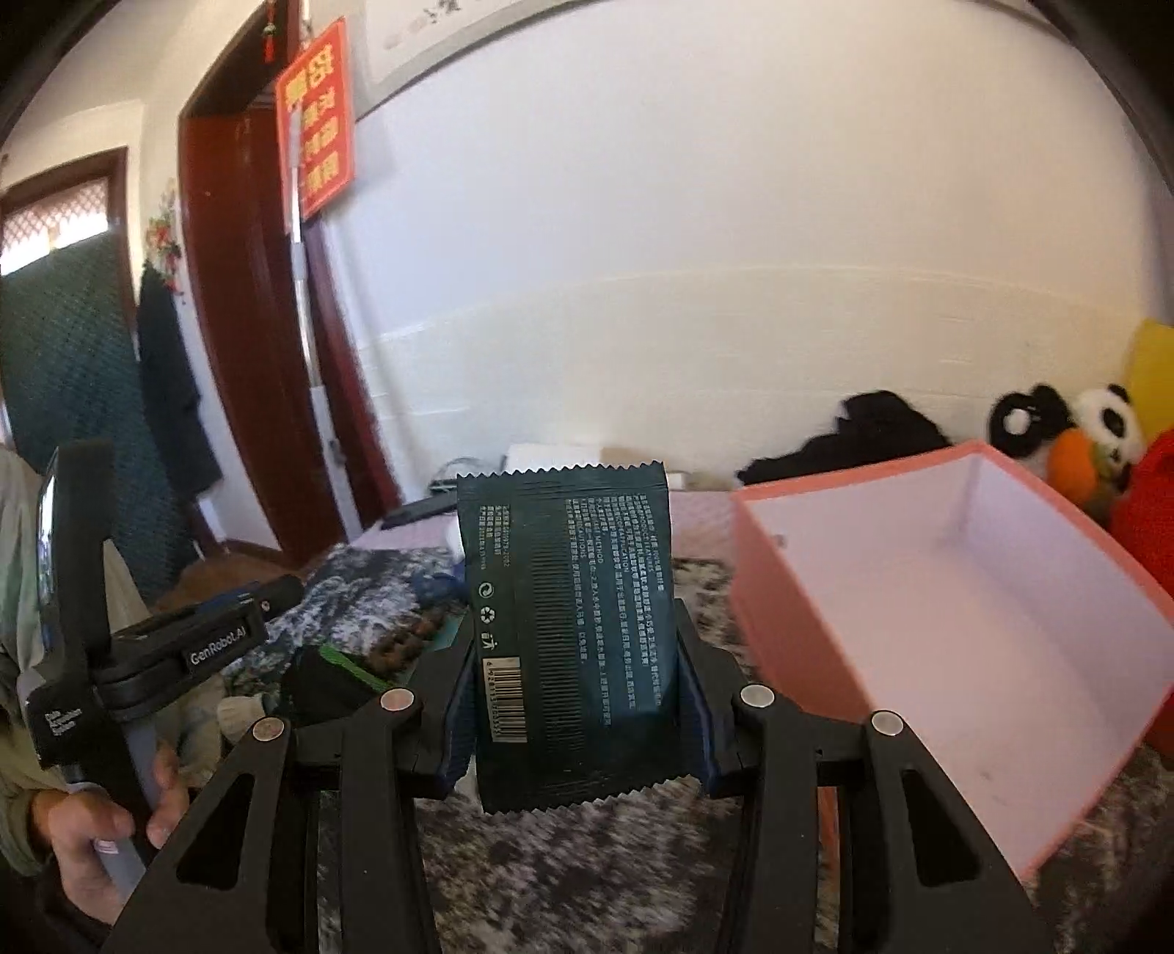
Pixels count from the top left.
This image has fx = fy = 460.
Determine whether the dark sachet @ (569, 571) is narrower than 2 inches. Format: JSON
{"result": true}
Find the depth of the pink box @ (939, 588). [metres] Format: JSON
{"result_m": 0.340}
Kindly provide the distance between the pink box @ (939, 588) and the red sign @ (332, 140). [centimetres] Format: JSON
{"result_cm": 121.3}
